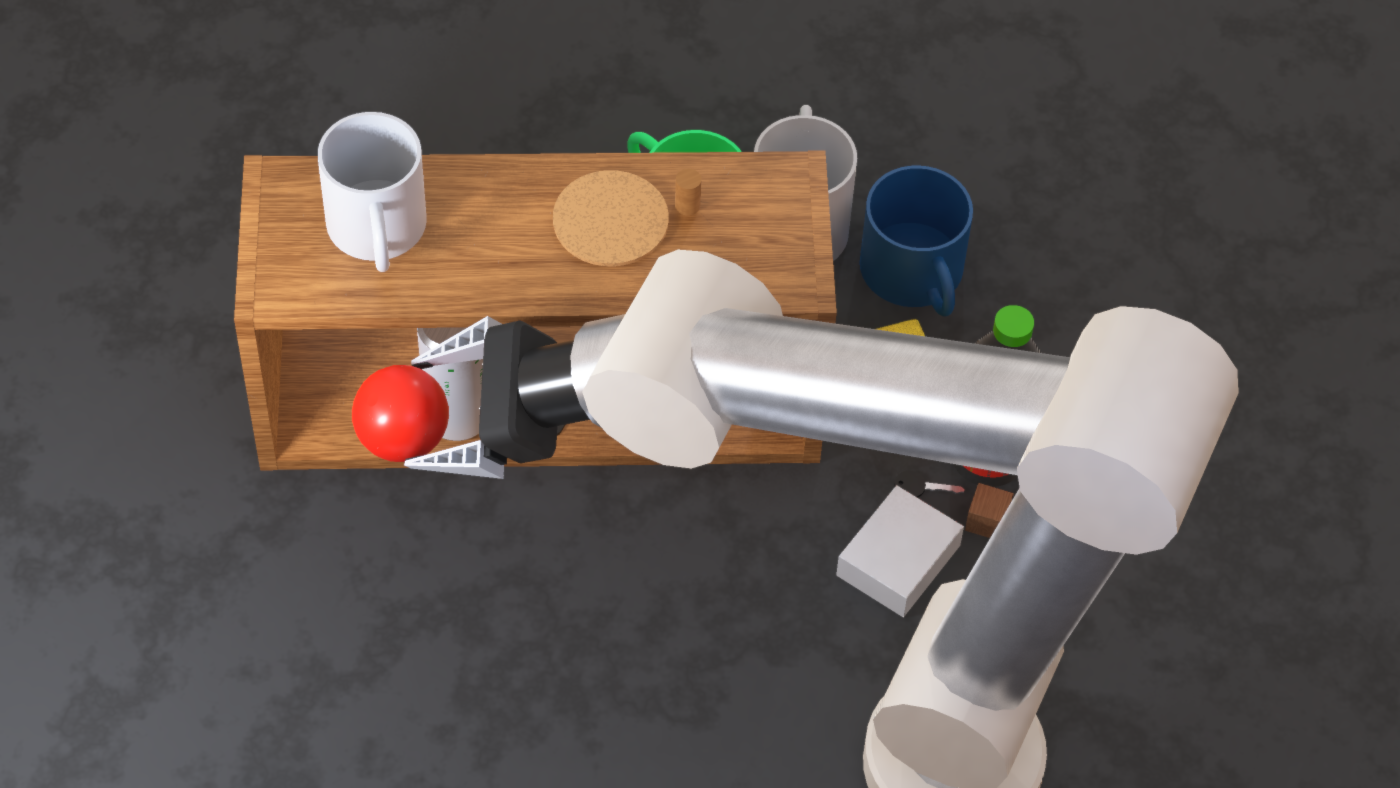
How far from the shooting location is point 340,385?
8.301 ft

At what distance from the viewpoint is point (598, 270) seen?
2.356 metres

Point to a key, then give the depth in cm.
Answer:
(920,485), 250.5 cm

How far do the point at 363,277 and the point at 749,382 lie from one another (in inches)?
15.63

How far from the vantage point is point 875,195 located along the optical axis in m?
2.585

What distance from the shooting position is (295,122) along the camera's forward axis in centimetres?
269.6

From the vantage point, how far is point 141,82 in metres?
2.716

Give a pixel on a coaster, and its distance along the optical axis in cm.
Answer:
[610, 218], 237.8 cm

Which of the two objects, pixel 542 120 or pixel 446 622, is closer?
pixel 446 622

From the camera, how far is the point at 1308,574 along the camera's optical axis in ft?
8.111

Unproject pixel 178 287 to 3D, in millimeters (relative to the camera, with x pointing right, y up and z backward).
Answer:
(-438, 89, -2597)

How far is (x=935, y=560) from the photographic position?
7.985 feet

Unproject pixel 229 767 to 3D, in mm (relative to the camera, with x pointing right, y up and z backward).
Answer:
(-358, -284, -2353)

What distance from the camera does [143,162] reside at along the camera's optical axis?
8.753 ft

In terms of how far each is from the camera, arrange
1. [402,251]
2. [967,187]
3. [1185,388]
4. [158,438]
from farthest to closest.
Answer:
[967,187], [158,438], [402,251], [1185,388]

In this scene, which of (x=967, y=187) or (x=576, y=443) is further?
(x=967, y=187)

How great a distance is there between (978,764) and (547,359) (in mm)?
425

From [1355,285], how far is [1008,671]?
2.164ft

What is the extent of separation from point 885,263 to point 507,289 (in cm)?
37.6
